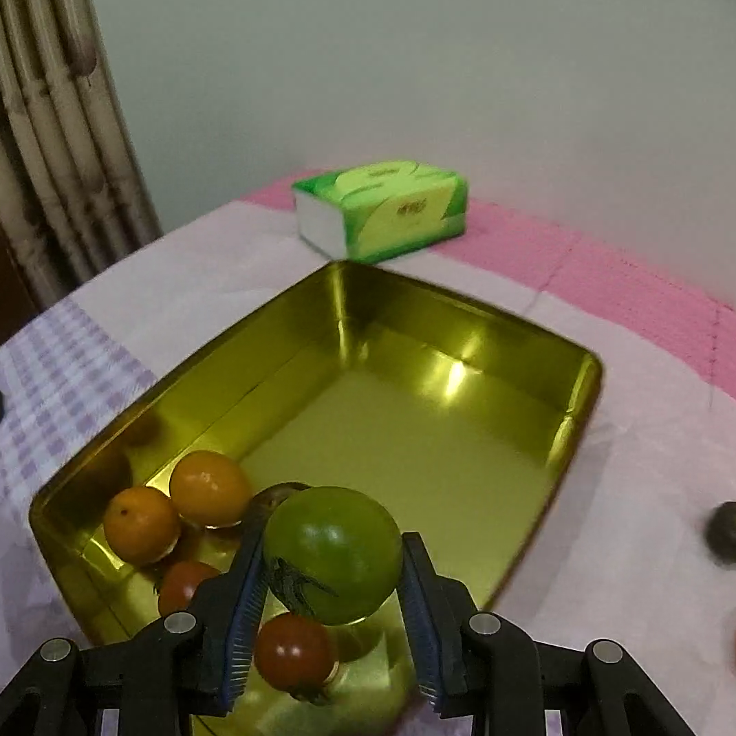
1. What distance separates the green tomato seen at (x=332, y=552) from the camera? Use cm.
9.6
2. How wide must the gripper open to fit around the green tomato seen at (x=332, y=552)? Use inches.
1.4
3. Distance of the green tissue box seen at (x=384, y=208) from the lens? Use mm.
304
